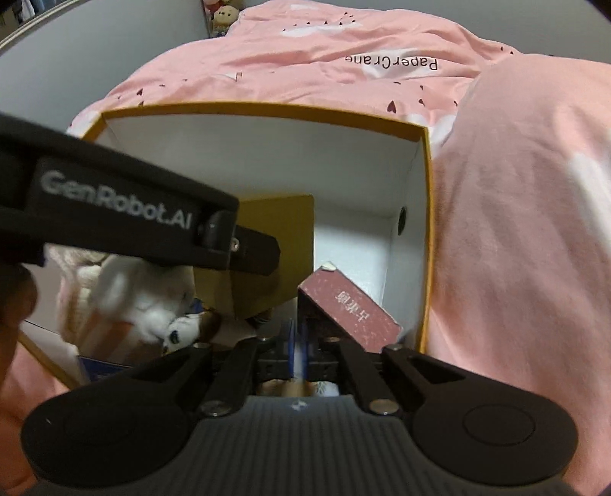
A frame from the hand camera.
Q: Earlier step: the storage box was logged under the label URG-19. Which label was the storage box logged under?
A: URG-19
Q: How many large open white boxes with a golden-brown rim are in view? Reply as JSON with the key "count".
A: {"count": 1}
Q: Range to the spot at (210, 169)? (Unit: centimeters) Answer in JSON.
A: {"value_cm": 25.9}
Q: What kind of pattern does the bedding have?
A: It is pink with white patches, small dark marks and some printed lettering.
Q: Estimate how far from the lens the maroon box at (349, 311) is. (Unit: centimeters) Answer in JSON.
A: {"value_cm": 12.5}
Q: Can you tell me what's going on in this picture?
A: A black gripper labelled GenRobot.AI is held over an open white box containing a small reddish box, plush-looking items and other things, all resting on pink bedding.
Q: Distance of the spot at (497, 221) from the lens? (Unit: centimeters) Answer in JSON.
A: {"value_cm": 10.1}
